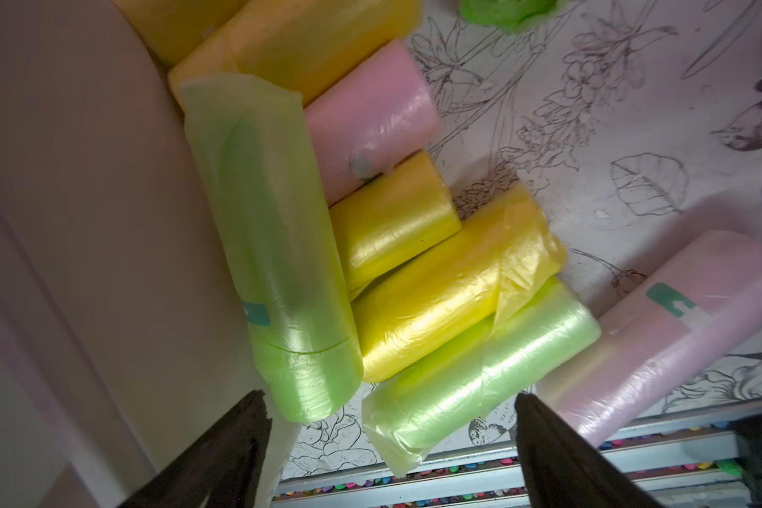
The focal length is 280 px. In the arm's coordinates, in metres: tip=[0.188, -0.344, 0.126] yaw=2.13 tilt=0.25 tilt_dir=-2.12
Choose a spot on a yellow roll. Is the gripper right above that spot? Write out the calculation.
Yellow roll: at (478, 276)
Going straight down, the gripper lands at: (407, 313)
Gap right in the image: about 0.038 m
Gap up in the image: about 0.022 m
Image right, in the arm's axes = (cos(yaw), sin(yaw)) = (cos(2.13), sin(2.13)) = (-0.531, 0.848)
Image up, in the arm's axes = (-sin(yaw), cos(yaw)) = (-0.848, -0.531)
Move = gap right * image right + gap up * image up = 0.038 * (-0.531, 0.848) + 0.022 * (-0.848, -0.531) = (-0.039, 0.021) m
New position = tip + move = (0.188, -0.344) + (-0.039, 0.021) = (0.149, -0.323) m
Distance to move = sqrt((-0.039)^2 + 0.021^2) = 0.044 m
Lined up (within 0.02 m)? 0.044 >= 0.02, so no
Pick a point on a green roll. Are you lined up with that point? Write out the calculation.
Green roll: at (247, 125)
Going straight down, the gripper lands at: (407, 313)
Gap right in the image: about -0.058 m
Gap up in the image: about 0.089 m
Image right, in the arm's axes = (cos(yaw), sin(yaw)) = (cos(2.13), sin(2.13)) = (-0.531, 0.848)
Image up, in the arm's axes = (-sin(yaw), cos(yaw)) = (-0.848, -0.531)
Move = gap right * image right + gap up * image up = -0.058 * (-0.531, 0.848) + 0.089 * (-0.848, -0.531) = (-0.045, -0.096) m
New position = tip + move = (0.188, -0.344) + (-0.045, -0.096) = (0.143, -0.440) m
Distance to move = sqrt((-0.045)^2 + (-0.096)^2) = 0.106 m
Lined up (within 0.02 m)? 0.106 >= 0.02, so no
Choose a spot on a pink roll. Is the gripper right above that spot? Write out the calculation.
Pink roll: at (374, 120)
Going straight down, the gripper lands at: (407, 313)
Gap right in the image: about -0.017 m
Gap up in the image: about 0.096 m
Image right, in the arm's axes = (cos(yaw), sin(yaw)) = (cos(2.13), sin(2.13)) = (-0.531, 0.848)
Image up, in the arm's axes = (-sin(yaw), cos(yaw)) = (-0.848, -0.531)
Move = gap right * image right + gap up * image up = -0.017 * (-0.531, 0.848) + 0.096 * (-0.848, -0.531) = (-0.072, -0.065) m
New position = tip + move = (0.188, -0.344) + (-0.072, -0.065) = (0.116, -0.409) m
Distance to move = sqrt((-0.072)^2 + (-0.065)^2) = 0.097 m
Lined up (within 0.02 m)? 0.097 >= 0.02, so no
